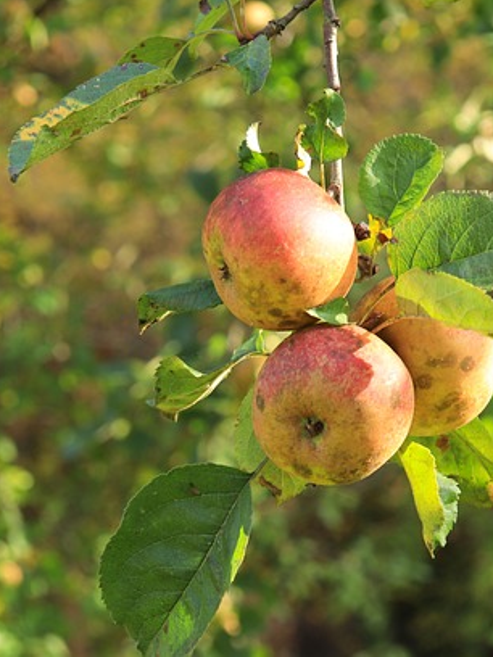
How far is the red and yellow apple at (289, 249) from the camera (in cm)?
120.4
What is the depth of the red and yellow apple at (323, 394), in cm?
119.2
